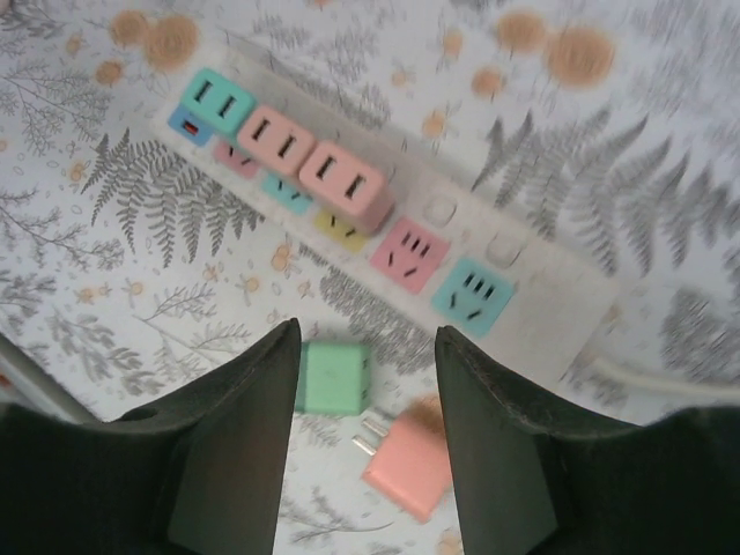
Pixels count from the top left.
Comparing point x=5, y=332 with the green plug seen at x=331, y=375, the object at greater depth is point x=5, y=332.
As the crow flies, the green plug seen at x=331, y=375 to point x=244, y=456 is eighteen centimetres.
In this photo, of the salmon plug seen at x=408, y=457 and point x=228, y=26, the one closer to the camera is the salmon plug seen at x=408, y=457.
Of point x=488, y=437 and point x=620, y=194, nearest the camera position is point x=488, y=437.
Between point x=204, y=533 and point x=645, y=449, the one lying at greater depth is point x=204, y=533.
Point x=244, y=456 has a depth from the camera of nine centimetres.
